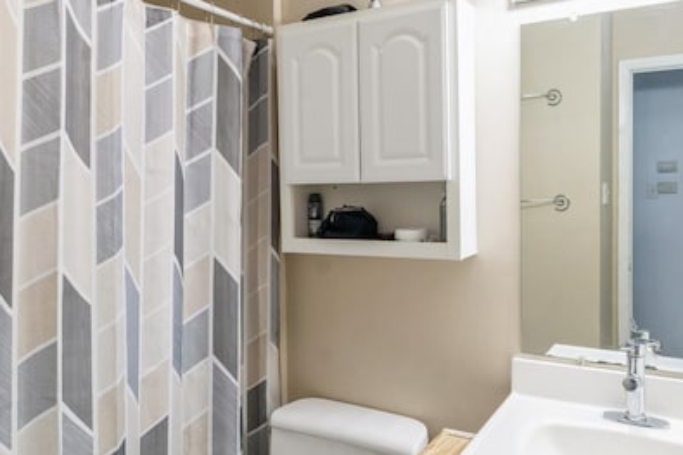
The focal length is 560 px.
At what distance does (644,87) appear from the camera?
4.56ft

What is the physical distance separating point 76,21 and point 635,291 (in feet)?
5.01

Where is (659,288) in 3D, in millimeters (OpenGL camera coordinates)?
(806, -150, -1422)

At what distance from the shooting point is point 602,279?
4.89 feet

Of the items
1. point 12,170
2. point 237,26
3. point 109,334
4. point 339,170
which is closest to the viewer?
point 12,170

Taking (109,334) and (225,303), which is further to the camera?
(225,303)

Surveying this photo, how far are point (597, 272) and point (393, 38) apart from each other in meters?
0.84

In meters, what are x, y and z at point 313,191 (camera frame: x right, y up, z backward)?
(-0.09, 0.12, -1.84)

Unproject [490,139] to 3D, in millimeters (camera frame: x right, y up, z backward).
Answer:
(425, 255, -1574)

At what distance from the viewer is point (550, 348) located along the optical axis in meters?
1.55

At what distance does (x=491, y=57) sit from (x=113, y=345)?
1264mm

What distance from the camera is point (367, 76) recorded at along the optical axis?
5.08 feet

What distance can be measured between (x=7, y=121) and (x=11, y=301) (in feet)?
1.22

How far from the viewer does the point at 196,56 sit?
1608 mm

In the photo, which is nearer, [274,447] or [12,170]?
[12,170]

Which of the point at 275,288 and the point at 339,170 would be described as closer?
the point at 339,170

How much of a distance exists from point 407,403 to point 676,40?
1.26 m

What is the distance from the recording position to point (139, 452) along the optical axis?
1.53 meters

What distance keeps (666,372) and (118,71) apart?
1551 millimetres

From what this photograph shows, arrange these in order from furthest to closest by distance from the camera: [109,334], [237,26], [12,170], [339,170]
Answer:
[237,26] → [339,170] → [109,334] → [12,170]

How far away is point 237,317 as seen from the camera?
1743mm

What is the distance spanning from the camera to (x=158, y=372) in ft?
5.09

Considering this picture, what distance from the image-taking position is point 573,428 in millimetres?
1356
